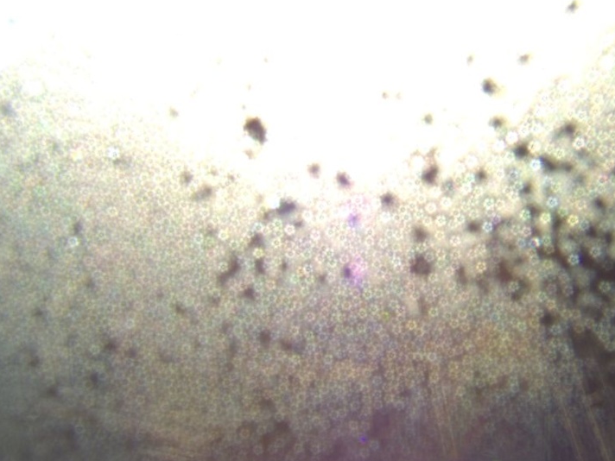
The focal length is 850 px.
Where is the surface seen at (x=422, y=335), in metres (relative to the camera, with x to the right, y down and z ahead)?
(1.27, 1.10, 9.20)

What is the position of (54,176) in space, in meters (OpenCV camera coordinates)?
(-7.37, -1.46, 25.73)

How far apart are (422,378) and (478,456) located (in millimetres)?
2320

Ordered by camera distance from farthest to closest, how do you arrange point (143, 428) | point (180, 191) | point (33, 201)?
point (33, 201)
point (180, 191)
point (143, 428)

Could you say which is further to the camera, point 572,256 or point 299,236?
point 299,236

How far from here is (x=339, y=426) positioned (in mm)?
9055

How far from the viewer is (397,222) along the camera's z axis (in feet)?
32.5

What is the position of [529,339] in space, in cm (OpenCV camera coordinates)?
(192, 90, 715)

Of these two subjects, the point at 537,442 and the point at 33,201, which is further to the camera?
the point at 33,201

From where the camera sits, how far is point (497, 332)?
24.3 ft

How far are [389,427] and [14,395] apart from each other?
8464mm

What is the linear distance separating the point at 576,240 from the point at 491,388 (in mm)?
3106

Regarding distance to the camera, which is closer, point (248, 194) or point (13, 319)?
point (13, 319)

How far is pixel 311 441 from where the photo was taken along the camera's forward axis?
8.68 m

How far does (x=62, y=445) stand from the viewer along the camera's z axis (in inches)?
356

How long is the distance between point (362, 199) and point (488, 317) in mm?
3028

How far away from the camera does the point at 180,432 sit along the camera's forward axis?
7754 mm

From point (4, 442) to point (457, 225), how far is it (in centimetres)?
536

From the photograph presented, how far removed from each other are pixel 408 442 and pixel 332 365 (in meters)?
1.20

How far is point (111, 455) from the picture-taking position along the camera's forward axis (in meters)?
8.30

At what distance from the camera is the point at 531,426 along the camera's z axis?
6268 mm

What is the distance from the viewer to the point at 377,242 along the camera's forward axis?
1016 cm

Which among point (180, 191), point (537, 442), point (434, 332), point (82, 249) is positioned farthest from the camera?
point (82, 249)
